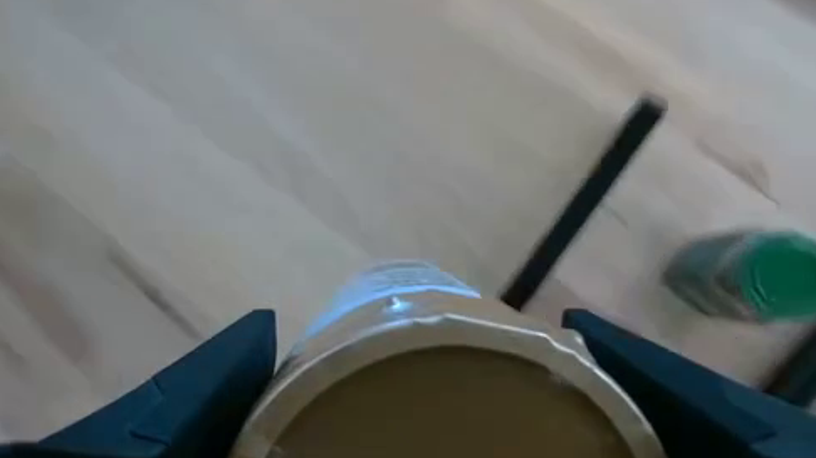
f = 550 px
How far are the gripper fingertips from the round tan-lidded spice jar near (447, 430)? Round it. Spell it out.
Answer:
four centimetres
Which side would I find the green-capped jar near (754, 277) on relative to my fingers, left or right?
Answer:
right
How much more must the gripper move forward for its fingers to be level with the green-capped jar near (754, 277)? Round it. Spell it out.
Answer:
fifteen centimetres
